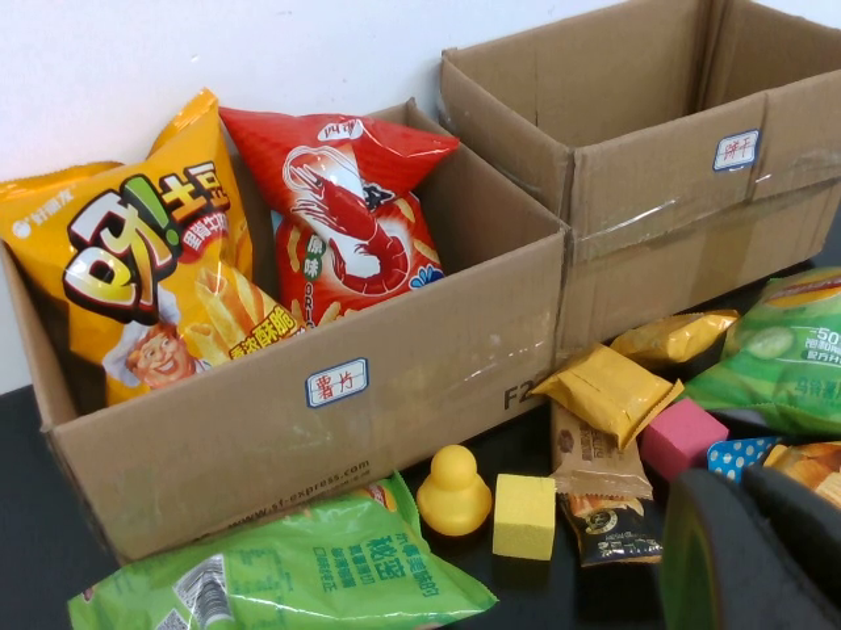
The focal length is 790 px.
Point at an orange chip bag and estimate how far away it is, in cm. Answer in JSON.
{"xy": [141, 246], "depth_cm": 49.0}
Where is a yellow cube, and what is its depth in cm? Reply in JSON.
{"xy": [523, 512], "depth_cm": 48.3}
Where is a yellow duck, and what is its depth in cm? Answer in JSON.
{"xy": [454, 498], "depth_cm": 50.5}
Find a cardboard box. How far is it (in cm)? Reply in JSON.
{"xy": [673, 125], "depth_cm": 51.4}
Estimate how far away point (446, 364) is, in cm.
50.0
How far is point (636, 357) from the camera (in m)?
0.592
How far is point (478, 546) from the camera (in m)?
0.500
